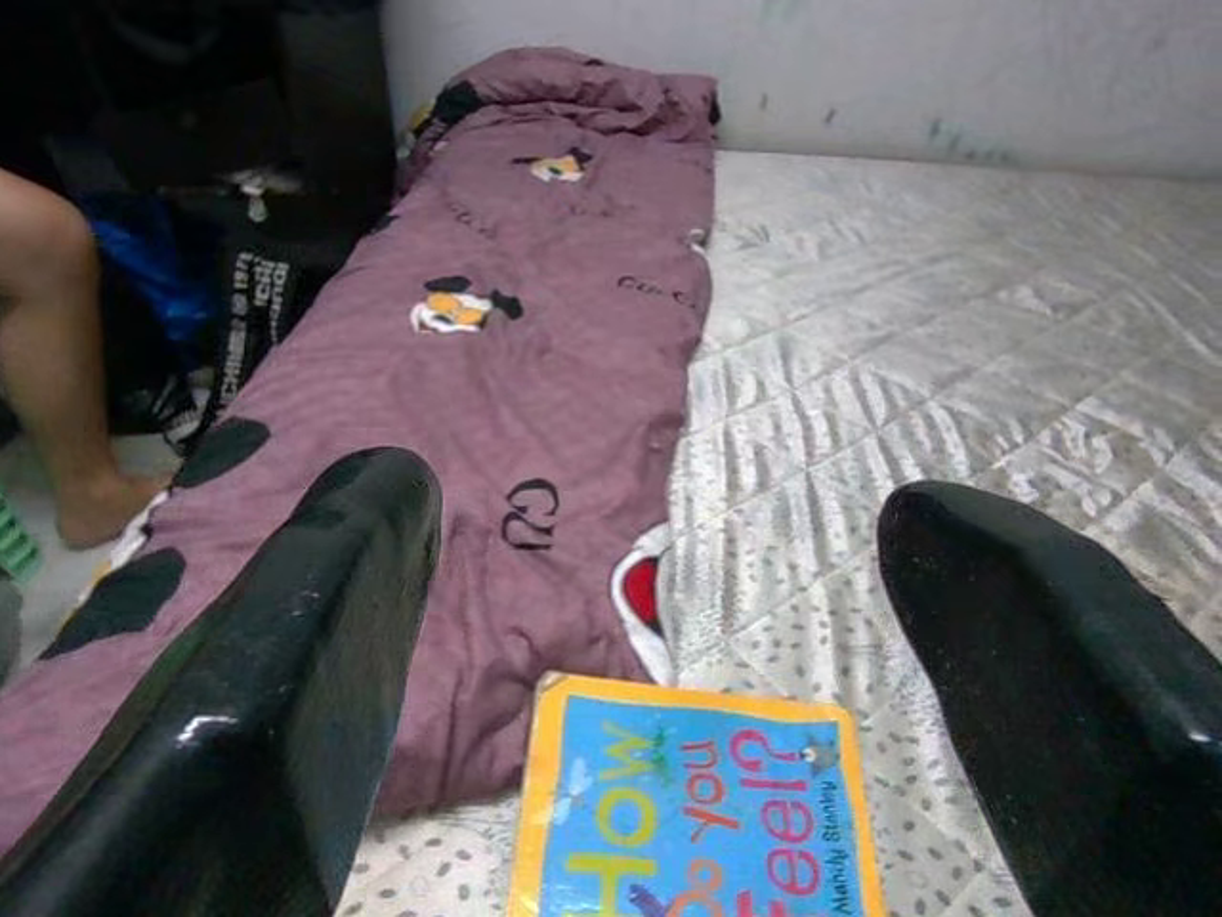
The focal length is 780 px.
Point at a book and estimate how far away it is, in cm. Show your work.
Location: (692, 801)
Edges: (524, 795), (863, 795)
Span in pixels = 863 - 524 = 339 px
True span: about 18.2 cm
Distance = focal length * true span / span in pixels = 780 * 18.2 / 339 = 41.9 cm
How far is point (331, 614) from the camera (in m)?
0.065
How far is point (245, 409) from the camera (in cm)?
67.4
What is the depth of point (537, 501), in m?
0.563
